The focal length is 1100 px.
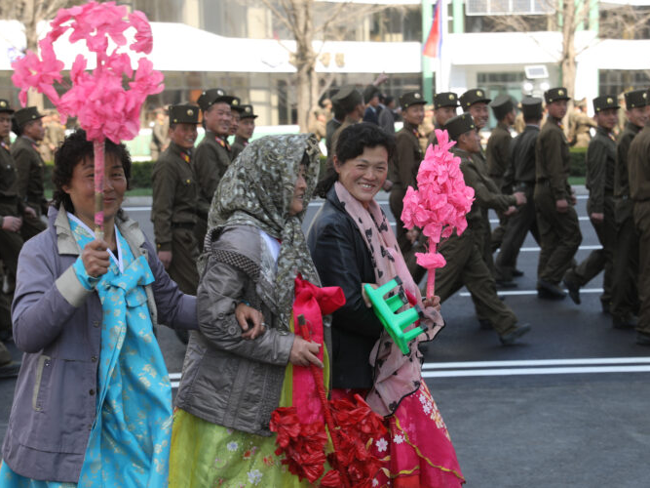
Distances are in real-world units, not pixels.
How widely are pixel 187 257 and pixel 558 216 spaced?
3797mm

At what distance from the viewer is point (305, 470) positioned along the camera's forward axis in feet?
11.9

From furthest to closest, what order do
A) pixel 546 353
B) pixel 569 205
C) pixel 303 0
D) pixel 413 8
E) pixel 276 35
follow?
pixel 413 8
pixel 276 35
pixel 303 0
pixel 569 205
pixel 546 353

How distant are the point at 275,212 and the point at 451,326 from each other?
230 inches

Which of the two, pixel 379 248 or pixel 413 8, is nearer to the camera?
pixel 379 248

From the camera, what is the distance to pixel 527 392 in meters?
7.09

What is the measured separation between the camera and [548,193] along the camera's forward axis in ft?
34.3

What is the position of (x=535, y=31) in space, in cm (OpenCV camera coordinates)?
(967, -975, 5018)

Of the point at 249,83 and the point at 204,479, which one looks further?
the point at 249,83

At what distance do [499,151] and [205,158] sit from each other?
3.90 meters

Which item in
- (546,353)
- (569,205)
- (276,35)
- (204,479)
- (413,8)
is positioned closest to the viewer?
(204,479)

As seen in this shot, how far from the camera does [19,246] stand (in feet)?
30.8

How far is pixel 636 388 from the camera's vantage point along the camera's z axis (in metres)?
7.11

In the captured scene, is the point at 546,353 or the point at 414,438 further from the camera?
the point at 546,353

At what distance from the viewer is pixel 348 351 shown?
4.15 meters

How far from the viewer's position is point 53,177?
369 centimetres

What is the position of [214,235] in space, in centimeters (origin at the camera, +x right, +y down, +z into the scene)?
(-37, -3, 372)

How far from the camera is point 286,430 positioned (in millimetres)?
3595

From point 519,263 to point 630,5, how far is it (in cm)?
3351

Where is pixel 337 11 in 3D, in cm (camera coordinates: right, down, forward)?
(34, -628, 2973)

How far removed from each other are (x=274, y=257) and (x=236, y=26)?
42.8 metres

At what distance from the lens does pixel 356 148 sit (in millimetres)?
4179

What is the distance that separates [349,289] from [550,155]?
6.74 meters
